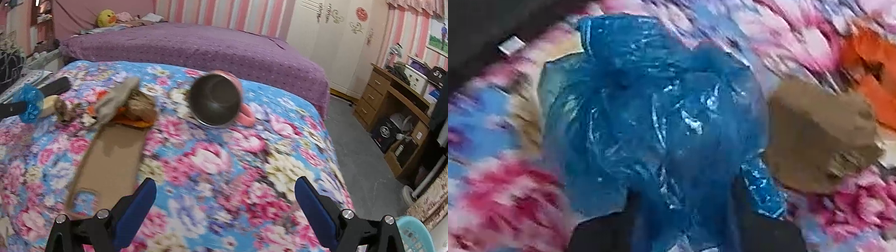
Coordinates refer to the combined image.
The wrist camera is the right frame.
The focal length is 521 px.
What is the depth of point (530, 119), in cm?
19.5
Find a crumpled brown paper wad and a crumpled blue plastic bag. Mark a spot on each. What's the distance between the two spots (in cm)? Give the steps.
Crumpled brown paper wad: at (824, 134), depth ≈ 17.1 cm
Crumpled blue plastic bag: at (655, 117), depth ≈ 11.6 cm
Offset across the image ≈ 5.6 cm
Depth offset = 17.1 - 11.6 = 5.5 cm
Straight-line distance = √(offset across the image² + depth offset²) = √(5.6² + 5.5²) = 7.8 cm
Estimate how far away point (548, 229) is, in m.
0.16
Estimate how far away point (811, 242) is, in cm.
17.8
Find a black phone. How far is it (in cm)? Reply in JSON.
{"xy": [455, 17], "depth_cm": 21.0}
